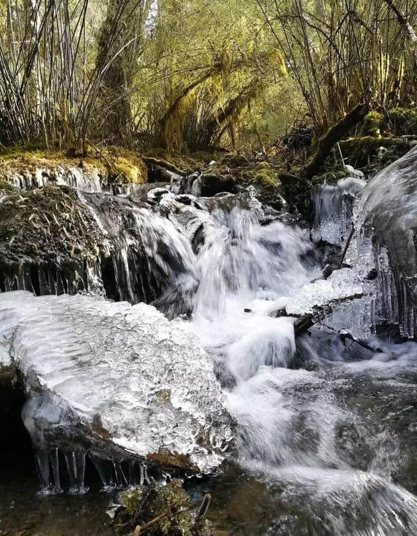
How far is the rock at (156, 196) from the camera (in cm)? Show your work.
Endpoints: (146, 193), (168, 193)
Real span ≈ 22.6 cm
Span in pixels = 168 - 146 = 22 px
Focal length ≈ 390 px
Depth = focal length · real span / span in pixels = 390 · 22.6 / 22 = 400.6 cm
